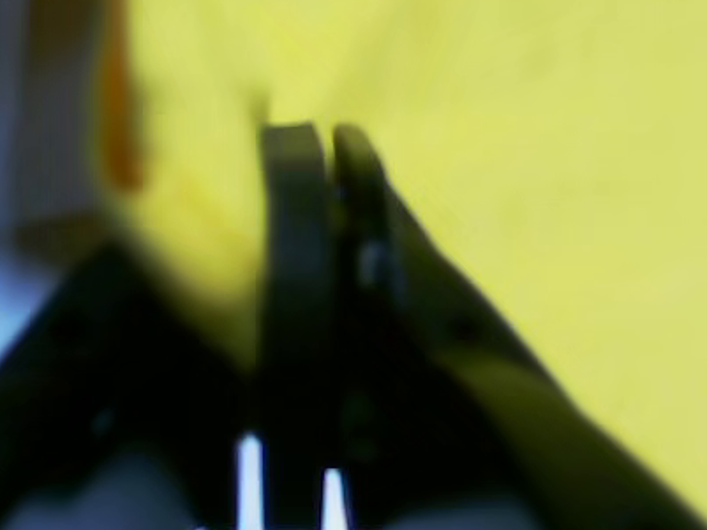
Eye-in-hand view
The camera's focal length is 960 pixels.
Q: Where along the depth axis is pixel (658, 331), counting from the camera?
A: 28.1 cm B: 17.4 cm
A: B
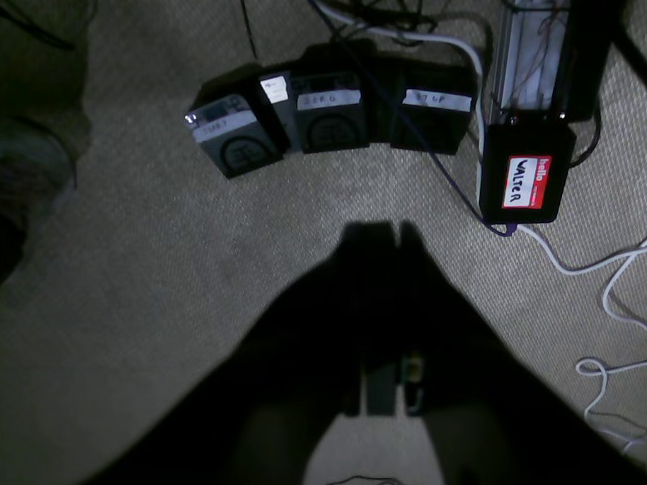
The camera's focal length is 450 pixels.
Q: Where along the depth axis is pixel (633, 318), counting from the camera?
A: 229.1 cm B: 431.3 cm C: 64.7 cm D: 121.7 cm
A: C
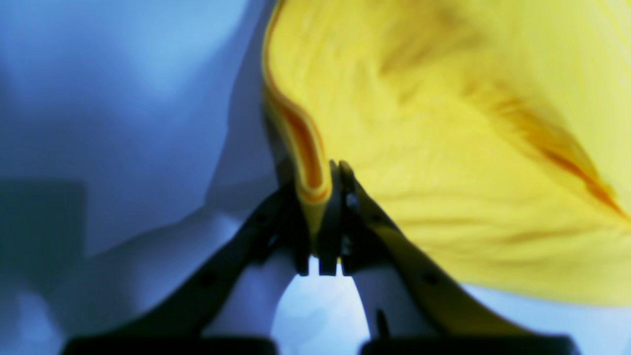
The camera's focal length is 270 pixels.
Q: Where along the depth axis is pixel (165, 96), counting from the camera?
A: 11.0 cm B: 15.8 cm
A: A
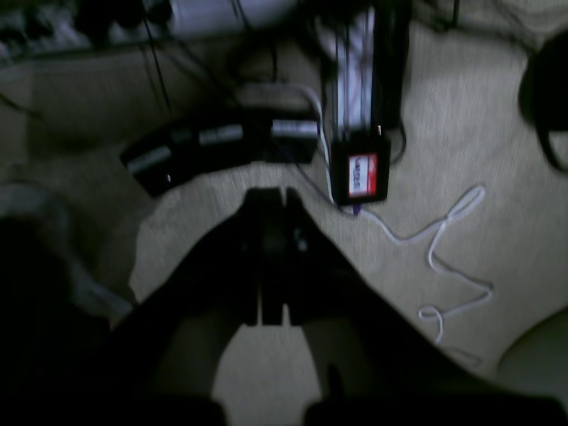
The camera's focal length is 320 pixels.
Q: Where along the depth axis is pixel (170, 75), counting from the camera?
A: 193.3 cm B: 23.4 cm C: 95.7 cm D: 47.4 cm
A: D
